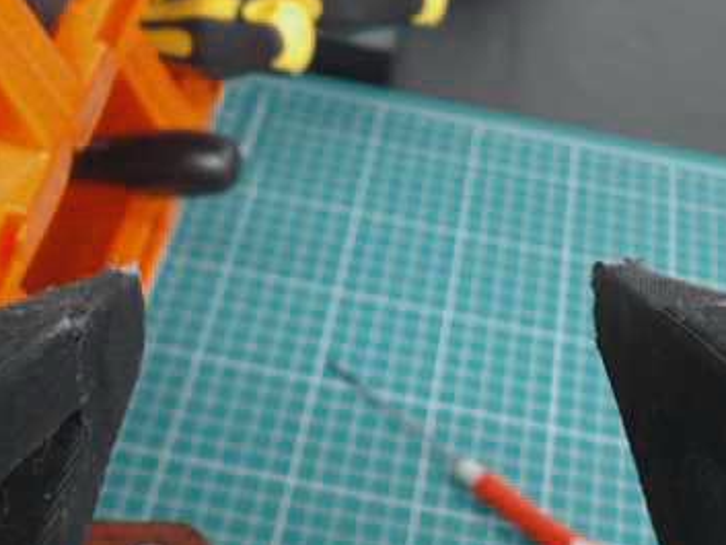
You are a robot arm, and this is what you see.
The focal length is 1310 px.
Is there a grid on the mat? Yes, a grid of pale lines.
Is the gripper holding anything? No, there is nothing between the gripper's jaws.
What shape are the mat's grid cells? Square
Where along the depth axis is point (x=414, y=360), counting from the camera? ~559 millimeters
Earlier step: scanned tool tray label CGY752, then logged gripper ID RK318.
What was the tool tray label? The tool tray label was CGY752.
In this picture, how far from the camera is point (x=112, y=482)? ~504 millimeters
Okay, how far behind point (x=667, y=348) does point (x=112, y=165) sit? ~249 millimeters
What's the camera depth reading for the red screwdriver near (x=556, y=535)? ~497 millimeters
